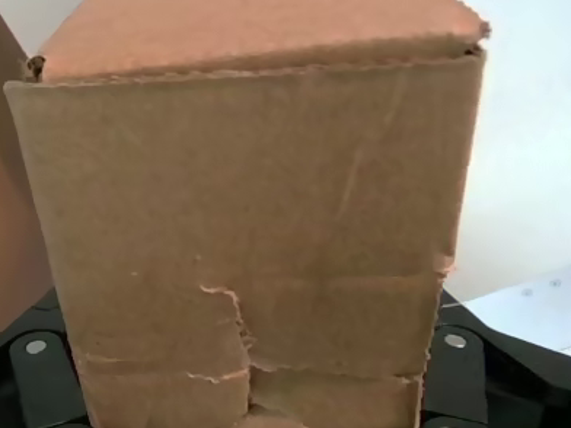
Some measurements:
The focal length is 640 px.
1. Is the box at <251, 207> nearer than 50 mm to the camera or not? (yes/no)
No
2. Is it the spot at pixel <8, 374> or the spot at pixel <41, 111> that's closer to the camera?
The spot at pixel <41, 111>
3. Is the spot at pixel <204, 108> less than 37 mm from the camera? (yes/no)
No
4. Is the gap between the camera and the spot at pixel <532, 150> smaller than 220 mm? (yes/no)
No
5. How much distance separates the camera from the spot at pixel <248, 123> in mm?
72 mm
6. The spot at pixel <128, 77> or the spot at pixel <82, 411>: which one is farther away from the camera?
The spot at pixel <82, 411>
